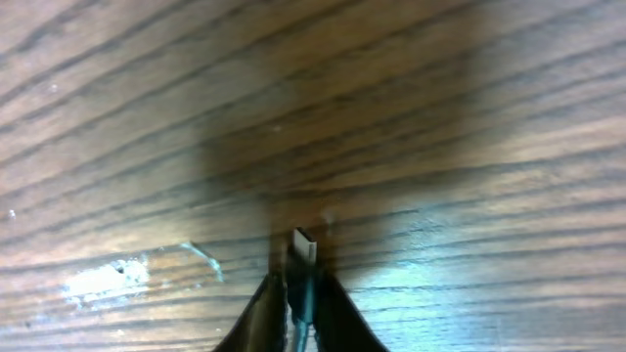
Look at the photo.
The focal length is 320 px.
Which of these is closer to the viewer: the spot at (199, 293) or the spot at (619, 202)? spot at (619, 202)
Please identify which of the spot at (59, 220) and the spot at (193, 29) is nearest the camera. spot at (193, 29)
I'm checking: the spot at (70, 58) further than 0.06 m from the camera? yes
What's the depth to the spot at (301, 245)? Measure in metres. 0.089
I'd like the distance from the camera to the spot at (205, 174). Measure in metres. 0.085
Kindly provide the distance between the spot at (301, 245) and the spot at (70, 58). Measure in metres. 0.075
